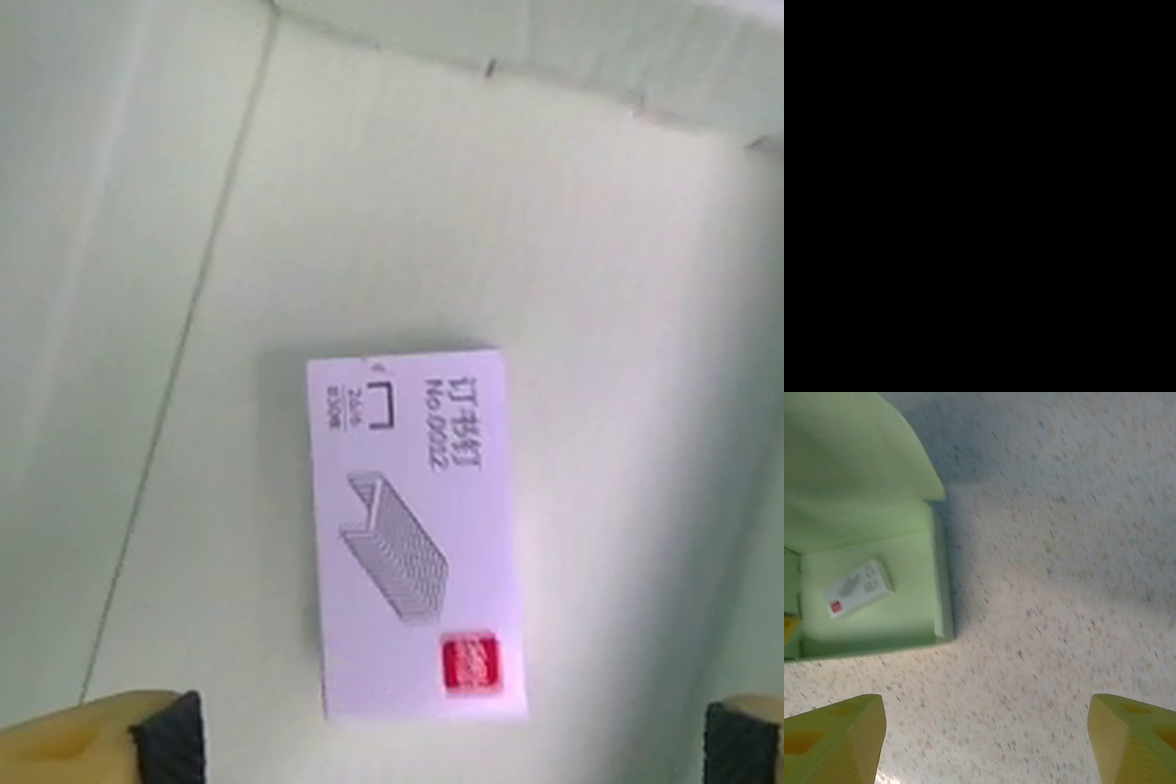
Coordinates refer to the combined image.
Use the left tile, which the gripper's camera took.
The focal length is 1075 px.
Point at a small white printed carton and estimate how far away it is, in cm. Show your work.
Pixel: (413, 570)
Edge pixels: (405, 355), (427, 717)
Span in the image = √((427 - 405)² + (717 - 355)²) = 363 px
Real span ≈ 5.4 cm
Distance = focal length · real span / span in the image = 1075 · 5.4 / 363 = 16.0 cm
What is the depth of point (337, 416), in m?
0.162
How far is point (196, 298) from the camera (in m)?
0.183
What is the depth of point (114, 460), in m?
0.171
